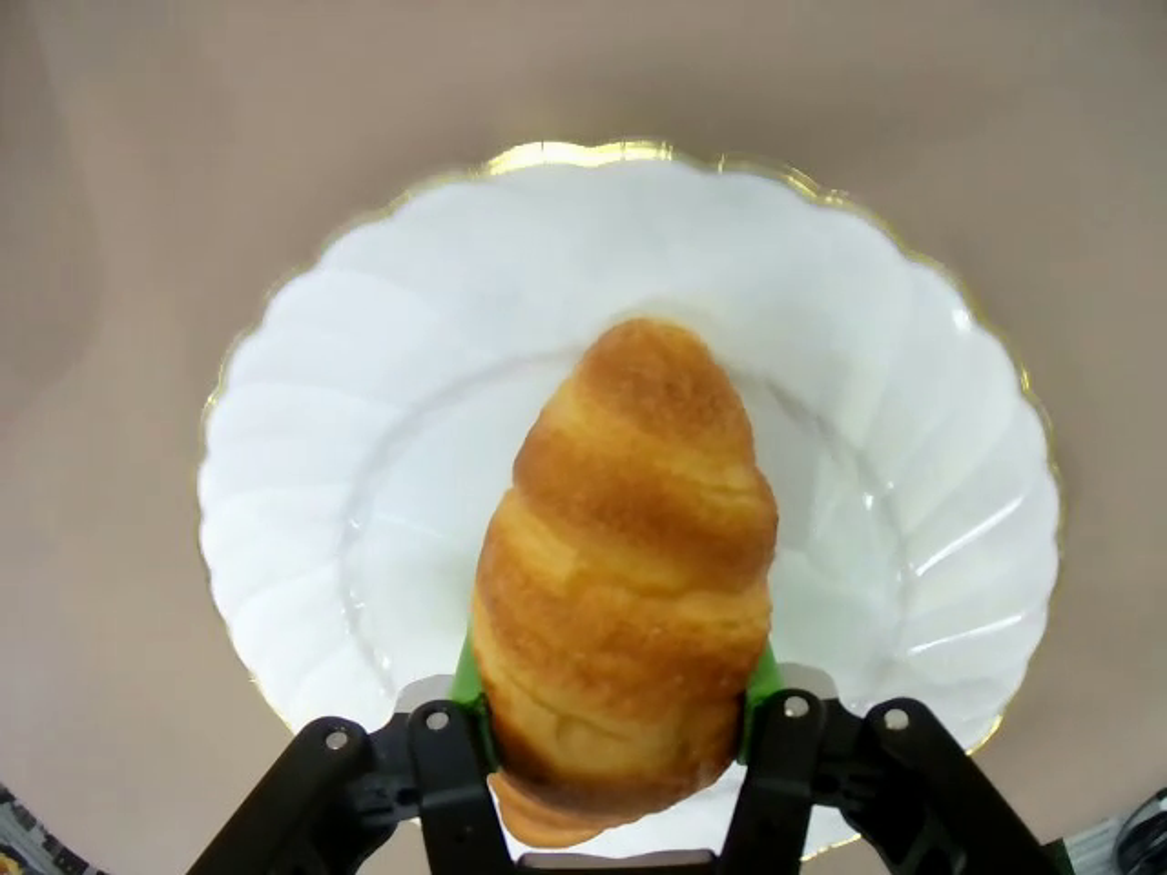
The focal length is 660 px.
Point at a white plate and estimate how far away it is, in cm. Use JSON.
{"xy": [329, 418], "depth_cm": 13.8}
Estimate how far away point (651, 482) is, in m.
0.110
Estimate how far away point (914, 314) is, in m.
0.110
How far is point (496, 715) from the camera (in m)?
0.122
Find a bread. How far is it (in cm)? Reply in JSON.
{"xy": [624, 575], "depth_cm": 11.2}
